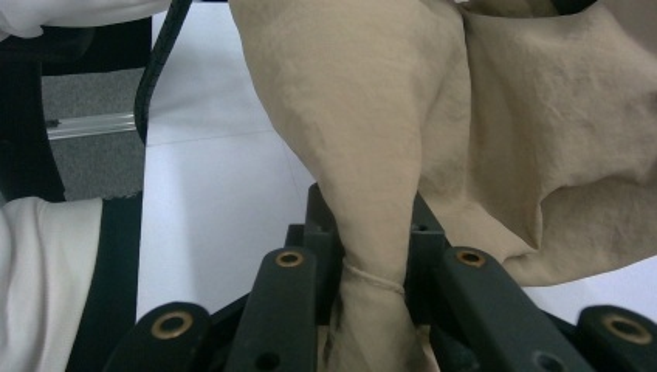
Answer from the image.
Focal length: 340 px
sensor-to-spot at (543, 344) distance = 4.9 centimeters
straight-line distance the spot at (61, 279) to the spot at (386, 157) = 30.2 centimeters
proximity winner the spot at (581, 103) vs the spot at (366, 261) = The spot at (366, 261)
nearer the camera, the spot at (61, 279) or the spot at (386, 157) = The spot at (386, 157)
